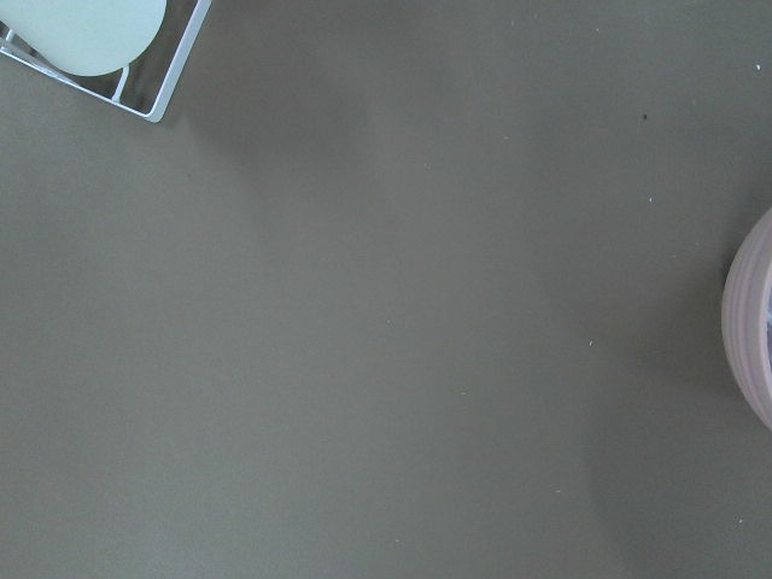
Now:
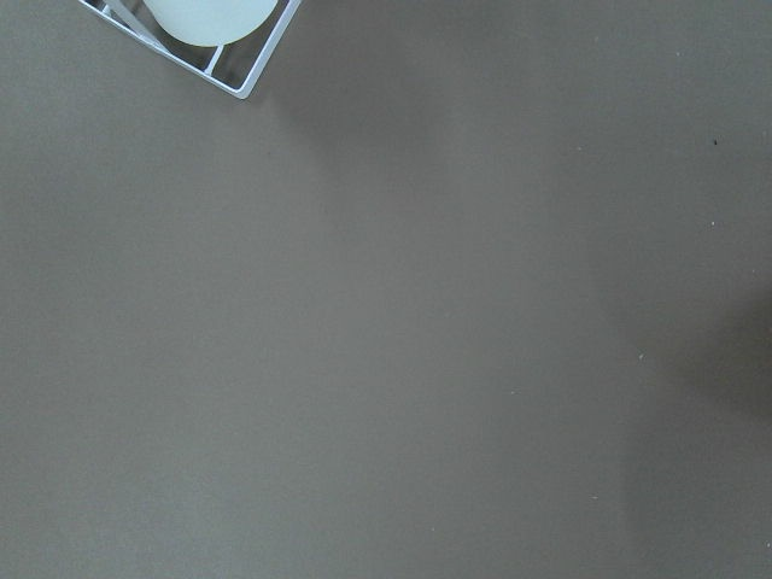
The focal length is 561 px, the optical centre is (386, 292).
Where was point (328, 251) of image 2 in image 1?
[261, 269]
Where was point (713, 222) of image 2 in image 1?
[650, 199]
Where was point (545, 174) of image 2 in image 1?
[474, 167]
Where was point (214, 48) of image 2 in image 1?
[118, 73]
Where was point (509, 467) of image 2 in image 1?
[469, 469]
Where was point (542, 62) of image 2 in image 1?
[458, 52]
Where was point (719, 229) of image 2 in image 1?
[657, 205]
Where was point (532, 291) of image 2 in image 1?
[473, 288]
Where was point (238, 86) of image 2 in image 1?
[148, 110]
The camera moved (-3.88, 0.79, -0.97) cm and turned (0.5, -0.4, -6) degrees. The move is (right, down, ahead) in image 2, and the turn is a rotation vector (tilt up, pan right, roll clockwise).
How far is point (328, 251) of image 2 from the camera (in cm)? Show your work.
Match in image 1: (261, 269)
Lens distortion: small
Without the rotation = (261, 269) rotated by (-0.5, 0.4, 6) degrees = (268, 261)
Shift in x = 268 − 328 = -60 px
Pixels from centre = 268 − 386 = -118 px
Depth = (focal length × move right − pixels from centre × move ahead) / shift = (561 × (-3.88) − (-118) × (-0.97)) / (-60) = (-2176.68 − 114.46) / (-60) = -2291.14 / (-60) = 38.2 cm
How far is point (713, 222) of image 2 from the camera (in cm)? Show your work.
Match in image 1: (650, 199)
Lens distortion: small
Without the rotation = (650, 199) rotated by (-0.5, 0.4, 6) degrees = (663, 232)
Shift in x = 663 − 713 = -50 px
Pixels from centre = 663 − 386 = 277 px
Depth = (focal length × move right − pixels from centre × move ahead) / shift = (561 × (-3.88) − 277 × (-0.97)) / (-50) = (-2176.68 − (-268.69)) / (-50) = -1907.99 / (-50) = 38.2 cm
